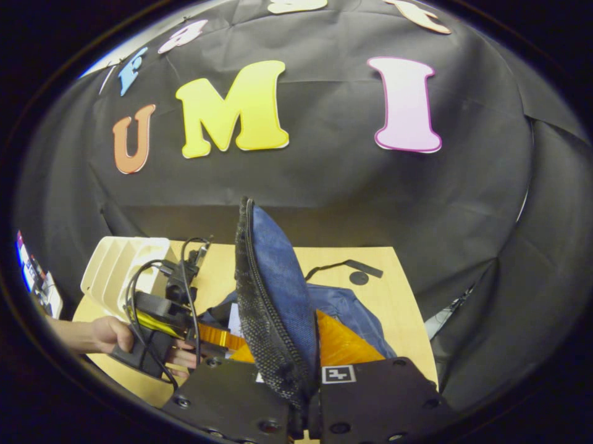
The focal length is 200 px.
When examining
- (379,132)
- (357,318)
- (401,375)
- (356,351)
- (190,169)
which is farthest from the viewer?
(190,169)

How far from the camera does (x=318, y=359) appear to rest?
0.071 metres

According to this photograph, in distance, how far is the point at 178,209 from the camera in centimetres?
64.2

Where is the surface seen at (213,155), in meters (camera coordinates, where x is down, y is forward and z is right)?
(-0.230, 0.541, -0.245)

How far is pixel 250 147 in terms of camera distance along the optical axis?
0.515 metres

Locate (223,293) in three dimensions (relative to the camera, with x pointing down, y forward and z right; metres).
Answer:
(0.219, 0.509, -0.205)

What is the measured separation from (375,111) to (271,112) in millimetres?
261

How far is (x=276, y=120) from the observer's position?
467 millimetres

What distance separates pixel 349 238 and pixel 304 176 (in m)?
0.276

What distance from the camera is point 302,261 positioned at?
63.1 centimetres

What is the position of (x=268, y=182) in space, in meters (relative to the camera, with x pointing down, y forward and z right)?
(-0.129, 0.562, -0.079)

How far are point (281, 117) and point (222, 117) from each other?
170mm

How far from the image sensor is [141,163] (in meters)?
0.549

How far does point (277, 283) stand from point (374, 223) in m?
0.567

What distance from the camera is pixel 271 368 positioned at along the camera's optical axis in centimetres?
5.5

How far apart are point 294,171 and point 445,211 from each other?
0.485m

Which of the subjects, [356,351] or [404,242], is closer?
[356,351]

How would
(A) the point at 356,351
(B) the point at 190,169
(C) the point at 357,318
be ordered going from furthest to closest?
1. (B) the point at 190,169
2. (C) the point at 357,318
3. (A) the point at 356,351

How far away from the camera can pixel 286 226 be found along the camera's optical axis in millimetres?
643

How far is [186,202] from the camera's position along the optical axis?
24.79 inches

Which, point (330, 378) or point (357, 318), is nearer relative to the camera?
point (330, 378)

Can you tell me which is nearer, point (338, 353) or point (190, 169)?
point (338, 353)

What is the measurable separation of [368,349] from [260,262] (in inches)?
2.98
